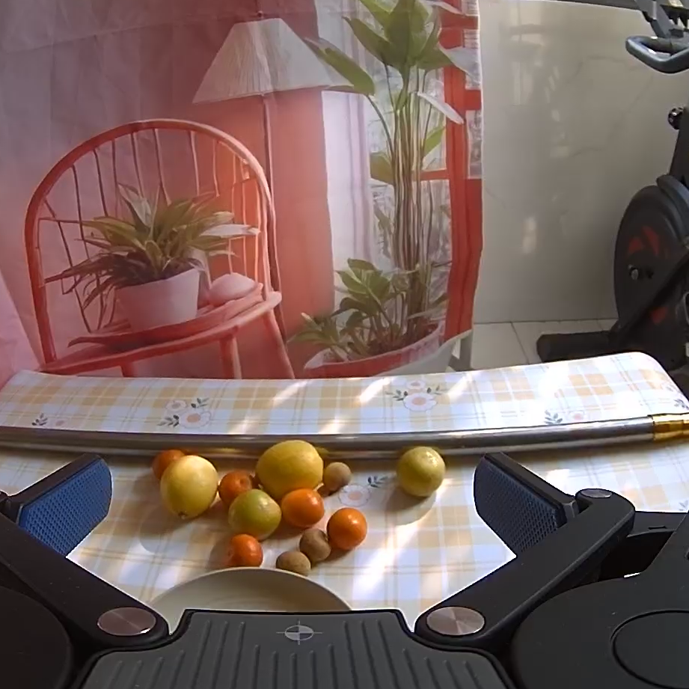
How far is the yellow checked floral cloth near (423, 551) from me, looking through this camera, in millimeters? No need to be exact.
453 mm
What's the minimum gripper opening that fits around the lemon near (290, 467), in millimeters? No need to be exact.
62 mm
What's the camera's distance to the cream plate near (236, 589), in millimeters? No need to be exact.
422 mm
